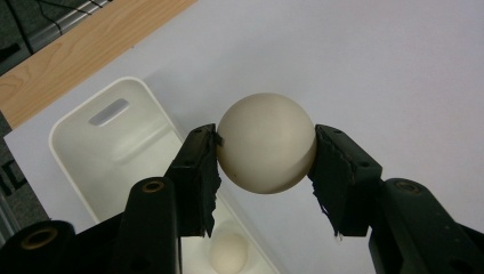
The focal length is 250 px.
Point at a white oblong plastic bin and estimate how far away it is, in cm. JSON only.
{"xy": [114, 139], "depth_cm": 28.9}
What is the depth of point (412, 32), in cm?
31.5
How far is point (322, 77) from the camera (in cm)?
31.0
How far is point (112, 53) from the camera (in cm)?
35.3
